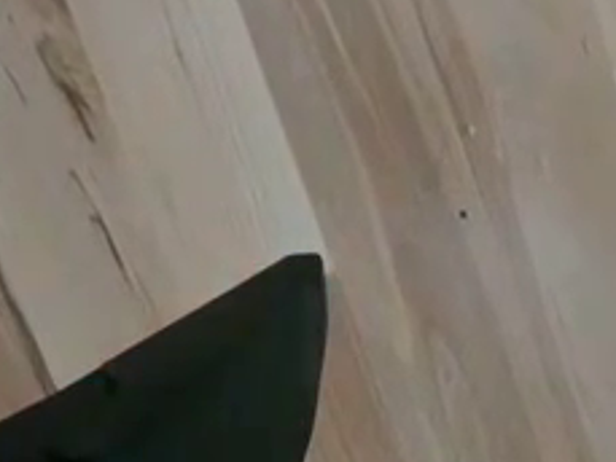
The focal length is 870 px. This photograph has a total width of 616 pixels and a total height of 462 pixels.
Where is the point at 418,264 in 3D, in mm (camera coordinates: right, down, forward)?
(30, 9, 236)

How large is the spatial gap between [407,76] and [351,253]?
0.165 ft

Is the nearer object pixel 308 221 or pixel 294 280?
pixel 294 280

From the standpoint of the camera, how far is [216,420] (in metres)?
0.078

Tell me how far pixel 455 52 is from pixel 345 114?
0.034 metres

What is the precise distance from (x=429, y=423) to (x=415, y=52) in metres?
0.101

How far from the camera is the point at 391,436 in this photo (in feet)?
0.813

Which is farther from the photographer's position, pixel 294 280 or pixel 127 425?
pixel 294 280

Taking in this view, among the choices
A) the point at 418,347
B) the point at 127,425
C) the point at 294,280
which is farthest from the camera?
the point at 418,347

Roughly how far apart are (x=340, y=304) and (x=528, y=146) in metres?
0.067

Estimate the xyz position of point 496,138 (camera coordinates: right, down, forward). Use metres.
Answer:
(0.049, -0.024, 0.224)

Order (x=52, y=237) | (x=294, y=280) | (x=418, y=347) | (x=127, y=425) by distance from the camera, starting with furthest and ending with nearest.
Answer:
(x=52, y=237), (x=418, y=347), (x=294, y=280), (x=127, y=425)

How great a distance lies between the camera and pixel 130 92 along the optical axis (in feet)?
0.812

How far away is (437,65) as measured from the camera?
0.735 feet

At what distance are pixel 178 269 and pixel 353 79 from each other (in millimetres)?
72

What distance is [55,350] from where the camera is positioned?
0.268 meters

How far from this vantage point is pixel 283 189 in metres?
0.242

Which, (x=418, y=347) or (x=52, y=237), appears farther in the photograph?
(x=52, y=237)

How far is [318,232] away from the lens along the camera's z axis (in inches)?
9.51

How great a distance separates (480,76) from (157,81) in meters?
0.087

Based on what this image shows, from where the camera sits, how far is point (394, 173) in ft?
0.764

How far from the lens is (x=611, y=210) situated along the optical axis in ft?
0.720

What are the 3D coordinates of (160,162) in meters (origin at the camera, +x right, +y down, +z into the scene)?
(-0.038, -0.019, 0.249)
